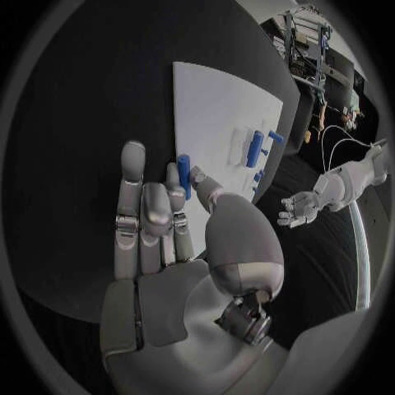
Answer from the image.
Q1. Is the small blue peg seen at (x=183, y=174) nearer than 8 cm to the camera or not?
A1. No.

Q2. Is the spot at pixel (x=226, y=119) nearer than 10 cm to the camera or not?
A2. No.

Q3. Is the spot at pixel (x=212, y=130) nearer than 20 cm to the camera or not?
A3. Yes.

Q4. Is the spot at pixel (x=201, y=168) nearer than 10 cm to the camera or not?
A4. No.

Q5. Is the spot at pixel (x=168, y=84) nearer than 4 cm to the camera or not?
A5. No.

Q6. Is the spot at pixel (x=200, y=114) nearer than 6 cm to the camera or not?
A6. No.

